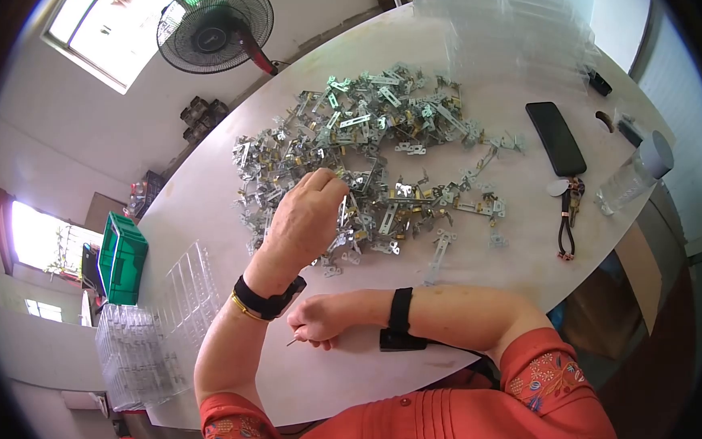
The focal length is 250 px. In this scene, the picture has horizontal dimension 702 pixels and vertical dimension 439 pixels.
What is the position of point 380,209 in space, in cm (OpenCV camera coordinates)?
(4.6, -1.7, 39.5)

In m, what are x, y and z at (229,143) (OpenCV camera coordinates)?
(-0.371, -0.237, 0.672)

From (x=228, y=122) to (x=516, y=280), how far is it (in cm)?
88.6

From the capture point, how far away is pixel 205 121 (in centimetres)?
218.0

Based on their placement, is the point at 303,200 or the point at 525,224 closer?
the point at 303,200

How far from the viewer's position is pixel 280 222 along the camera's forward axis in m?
0.28

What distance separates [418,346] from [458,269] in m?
0.13

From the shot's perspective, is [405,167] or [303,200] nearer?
[303,200]

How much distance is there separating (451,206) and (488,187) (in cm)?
7.0

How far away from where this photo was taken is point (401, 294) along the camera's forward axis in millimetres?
310

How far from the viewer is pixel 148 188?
7.356ft

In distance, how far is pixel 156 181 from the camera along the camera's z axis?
8.038 ft

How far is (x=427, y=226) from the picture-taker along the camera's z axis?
386 mm

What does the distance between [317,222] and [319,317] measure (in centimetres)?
14.5

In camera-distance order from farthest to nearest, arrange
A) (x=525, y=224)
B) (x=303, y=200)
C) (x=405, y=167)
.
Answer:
(x=405, y=167) → (x=525, y=224) → (x=303, y=200)

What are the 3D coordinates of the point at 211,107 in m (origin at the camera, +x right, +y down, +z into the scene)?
(-1.432, -1.159, 2.074)

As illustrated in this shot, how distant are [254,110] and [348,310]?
0.66m

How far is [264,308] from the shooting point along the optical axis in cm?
28.8

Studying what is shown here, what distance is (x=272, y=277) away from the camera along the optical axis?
267 millimetres

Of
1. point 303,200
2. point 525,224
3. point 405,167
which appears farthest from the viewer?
point 405,167

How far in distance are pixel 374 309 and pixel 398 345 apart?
0.251ft

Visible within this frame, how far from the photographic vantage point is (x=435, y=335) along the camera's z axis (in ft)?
0.93
